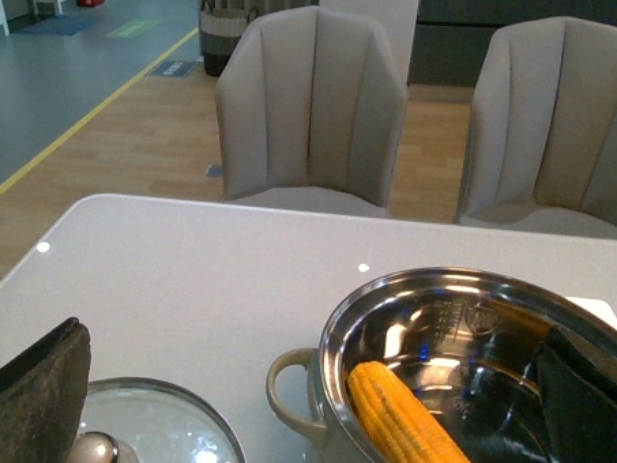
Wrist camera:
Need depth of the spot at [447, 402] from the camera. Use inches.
Depth: 19 in.
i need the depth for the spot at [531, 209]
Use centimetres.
Depth: 151 cm.
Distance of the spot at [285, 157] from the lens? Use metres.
I'd say 1.50 m.
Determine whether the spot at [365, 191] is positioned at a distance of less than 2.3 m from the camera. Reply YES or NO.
YES.
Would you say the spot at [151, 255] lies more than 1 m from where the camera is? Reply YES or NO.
NO.
